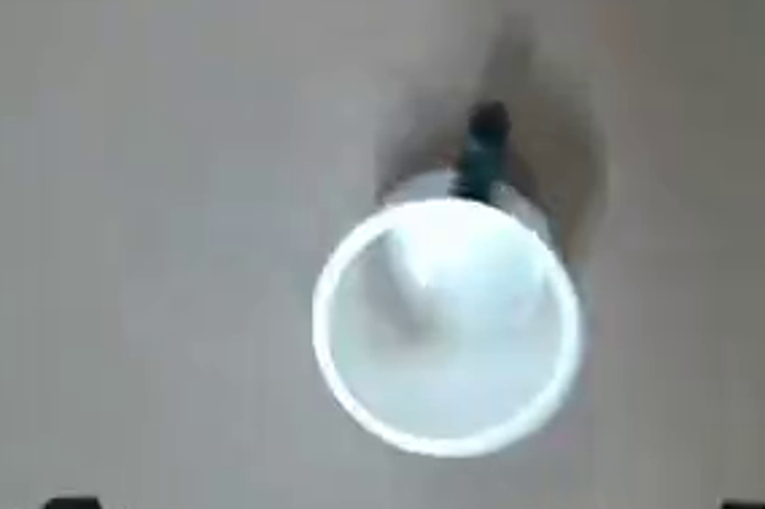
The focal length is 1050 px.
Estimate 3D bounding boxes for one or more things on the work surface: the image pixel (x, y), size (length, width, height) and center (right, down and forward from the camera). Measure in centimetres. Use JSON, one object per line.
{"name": "white cup", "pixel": [448, 324], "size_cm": [9.9, 9.7, 7.8], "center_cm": [2.7, 1.7, 41.7]}

